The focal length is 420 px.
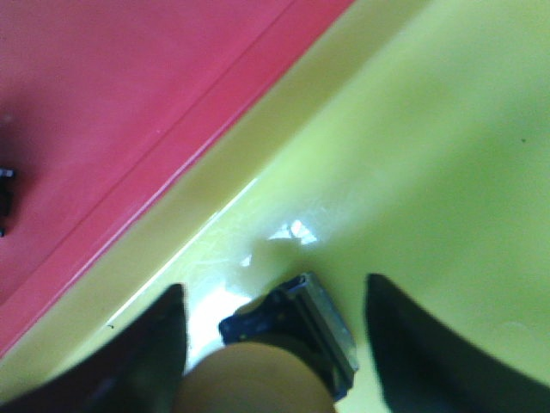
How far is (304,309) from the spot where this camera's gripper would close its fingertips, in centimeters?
2.0

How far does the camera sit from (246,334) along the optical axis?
0.13m

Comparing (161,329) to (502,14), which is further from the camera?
(502,14)

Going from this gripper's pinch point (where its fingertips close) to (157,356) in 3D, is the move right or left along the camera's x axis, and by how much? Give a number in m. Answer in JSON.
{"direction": "left", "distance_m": 0.025}

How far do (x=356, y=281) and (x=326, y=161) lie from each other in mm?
46

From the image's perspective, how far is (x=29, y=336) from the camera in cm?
15.3

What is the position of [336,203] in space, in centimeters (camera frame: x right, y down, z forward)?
(2.4, 0.3, 15.9)

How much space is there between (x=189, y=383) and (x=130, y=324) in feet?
0.06

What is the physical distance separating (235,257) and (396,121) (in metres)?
0.08

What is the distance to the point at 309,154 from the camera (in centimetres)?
16.1

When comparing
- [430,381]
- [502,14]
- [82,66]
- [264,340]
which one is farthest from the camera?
[82,66]

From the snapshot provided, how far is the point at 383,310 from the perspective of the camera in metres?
0.10

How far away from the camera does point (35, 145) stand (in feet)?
0.59

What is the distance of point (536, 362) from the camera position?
0.14m

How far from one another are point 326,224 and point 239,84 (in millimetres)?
61

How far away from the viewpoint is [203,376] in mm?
87

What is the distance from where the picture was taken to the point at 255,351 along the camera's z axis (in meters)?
0.09

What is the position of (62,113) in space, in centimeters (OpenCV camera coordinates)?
(-8.8, -3.5, 17.9)

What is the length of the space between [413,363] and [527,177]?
3.91 inches

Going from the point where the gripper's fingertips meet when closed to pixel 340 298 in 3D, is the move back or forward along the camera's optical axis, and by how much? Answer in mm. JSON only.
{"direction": "forward", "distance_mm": 42}

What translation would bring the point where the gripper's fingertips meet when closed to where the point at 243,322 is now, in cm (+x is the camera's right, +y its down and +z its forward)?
(-1.2, 0.8, 1.9)

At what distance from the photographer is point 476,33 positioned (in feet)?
0.49

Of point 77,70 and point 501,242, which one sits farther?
point 77,70

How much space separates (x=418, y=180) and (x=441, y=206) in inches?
0.47

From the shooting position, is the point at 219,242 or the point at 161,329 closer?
the point at 161,329

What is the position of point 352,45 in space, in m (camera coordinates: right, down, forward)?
(0.027, -0.051, 0.145)

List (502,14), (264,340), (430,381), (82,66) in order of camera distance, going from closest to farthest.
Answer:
1. (430,381)
2. (264,340)
3. (502,14)
4. (82,66)
